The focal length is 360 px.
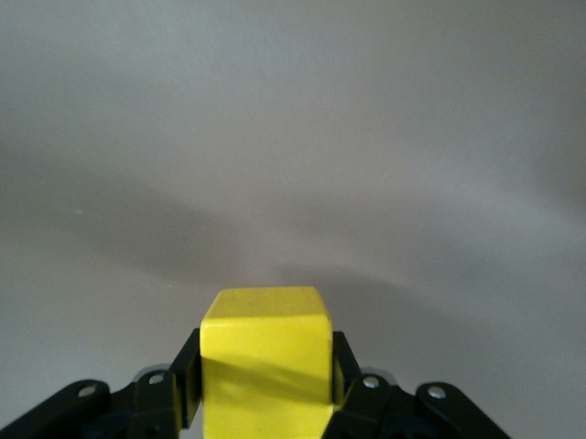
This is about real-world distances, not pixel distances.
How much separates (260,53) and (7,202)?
0.748 feet

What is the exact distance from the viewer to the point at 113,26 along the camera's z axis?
239mm

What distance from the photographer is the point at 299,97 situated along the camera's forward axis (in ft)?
0.804

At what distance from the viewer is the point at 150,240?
0.278 m

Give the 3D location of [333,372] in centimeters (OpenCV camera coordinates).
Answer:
(1.5, 6.0, 13.9)

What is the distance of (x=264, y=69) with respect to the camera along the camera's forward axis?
0.242 metres

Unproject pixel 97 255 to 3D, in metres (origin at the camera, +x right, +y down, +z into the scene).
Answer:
(-0.160, 0.028, 0.284)

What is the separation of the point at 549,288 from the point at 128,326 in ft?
1.126

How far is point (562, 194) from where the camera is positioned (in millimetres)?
254

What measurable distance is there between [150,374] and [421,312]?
0.225 m

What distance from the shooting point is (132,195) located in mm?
269

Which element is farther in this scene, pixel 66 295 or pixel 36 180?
pixel 66 295

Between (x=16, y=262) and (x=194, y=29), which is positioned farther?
(x=16, y=262)

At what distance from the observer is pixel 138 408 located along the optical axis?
0.100 metres

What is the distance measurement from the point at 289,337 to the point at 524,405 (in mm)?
284

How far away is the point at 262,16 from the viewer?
23.3 cm

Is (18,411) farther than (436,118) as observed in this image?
Yes

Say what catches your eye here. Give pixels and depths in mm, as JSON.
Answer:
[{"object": "block", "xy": [265, 352], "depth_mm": 135}]
